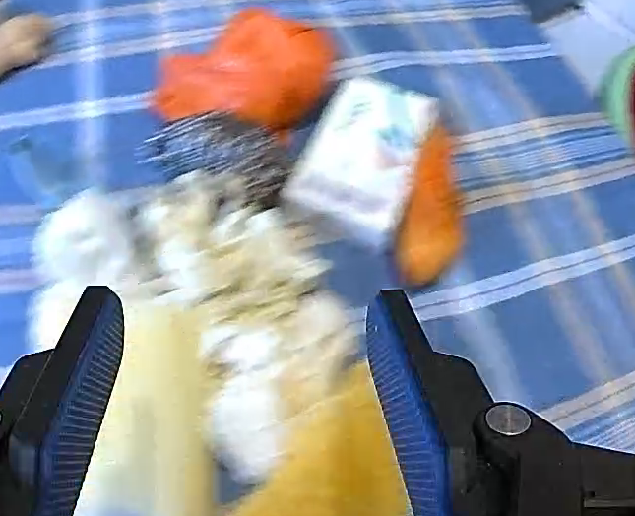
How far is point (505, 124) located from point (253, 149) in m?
0.155

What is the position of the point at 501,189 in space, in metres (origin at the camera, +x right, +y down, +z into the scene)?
(0.094, -0.032, 0.298)

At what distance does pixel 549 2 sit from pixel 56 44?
124.7cm

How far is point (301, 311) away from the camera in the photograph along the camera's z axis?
0.690 ft

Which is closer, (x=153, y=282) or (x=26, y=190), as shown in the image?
(x=153, y=282)

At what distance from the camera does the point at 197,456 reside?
0.601 ft

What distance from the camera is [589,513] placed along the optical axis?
0.241 ft

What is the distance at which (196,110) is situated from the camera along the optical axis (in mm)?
285

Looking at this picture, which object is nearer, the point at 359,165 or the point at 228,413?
the point at 228,413

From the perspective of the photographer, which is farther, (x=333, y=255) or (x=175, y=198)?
(x=333, y=255)

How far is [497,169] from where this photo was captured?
307 mm

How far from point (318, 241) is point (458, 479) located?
0.199 metres

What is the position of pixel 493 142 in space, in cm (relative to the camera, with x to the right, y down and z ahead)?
(9.7, -6.0, 31.8)

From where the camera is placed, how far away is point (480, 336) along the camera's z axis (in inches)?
9.99

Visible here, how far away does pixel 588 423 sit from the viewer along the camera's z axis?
0.769 feet

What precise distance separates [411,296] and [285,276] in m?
0.064

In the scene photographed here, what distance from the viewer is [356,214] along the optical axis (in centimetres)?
25.9

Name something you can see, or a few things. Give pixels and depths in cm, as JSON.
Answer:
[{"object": "orange bag", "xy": [255, 73], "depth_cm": 27.4}, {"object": "steel scourer", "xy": [216, 157], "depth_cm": 24.6}, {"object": "white carton", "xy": [363, 161], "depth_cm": 27.5}]
